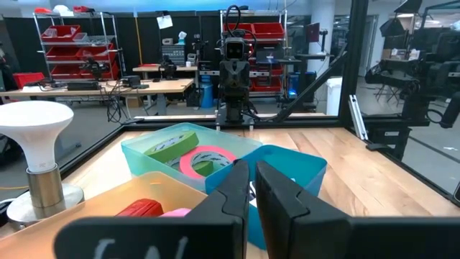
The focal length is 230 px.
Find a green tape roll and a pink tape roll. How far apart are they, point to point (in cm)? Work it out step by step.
Green tape roll: pixel (173, 147), depth ≈ 43.8 cm
Pink tape roll: pixel (205, 153), depth ≈ 47.6 cm
Gap in the image plane ≈ 5.7 cm
Depth gap = 47.6 - 43.8 = 3.8 cm
Distance = √(gap in the image plane² + depth gap²) = √(5.7² + 3.8²) = 6.9 cm
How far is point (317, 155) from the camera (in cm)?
57.1
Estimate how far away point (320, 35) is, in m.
3.851
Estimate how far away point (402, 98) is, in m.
0.785
